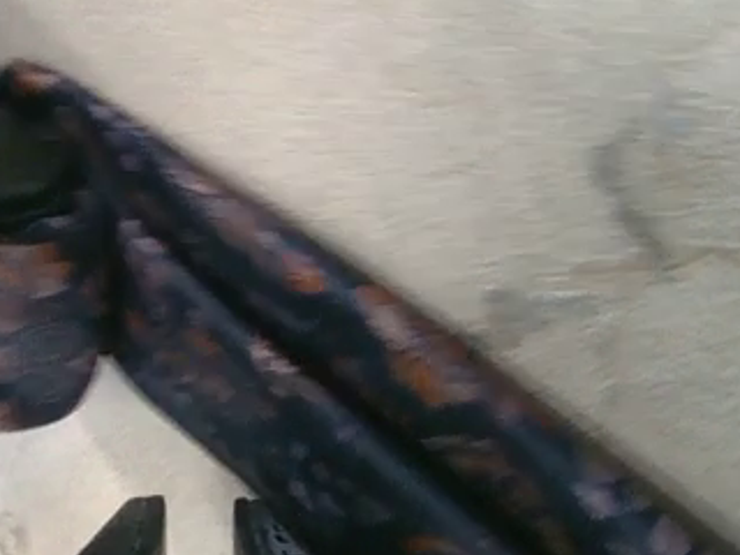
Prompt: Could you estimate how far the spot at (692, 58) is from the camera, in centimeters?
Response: 8 cm.

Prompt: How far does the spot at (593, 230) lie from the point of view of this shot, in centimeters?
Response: 9 cm.

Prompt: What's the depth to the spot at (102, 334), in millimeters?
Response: 152 mm.

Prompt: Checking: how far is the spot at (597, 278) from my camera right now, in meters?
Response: 0.09 m.

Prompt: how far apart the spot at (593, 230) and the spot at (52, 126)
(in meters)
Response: 0.09 m.

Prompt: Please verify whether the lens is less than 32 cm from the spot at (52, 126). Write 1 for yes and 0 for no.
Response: 1

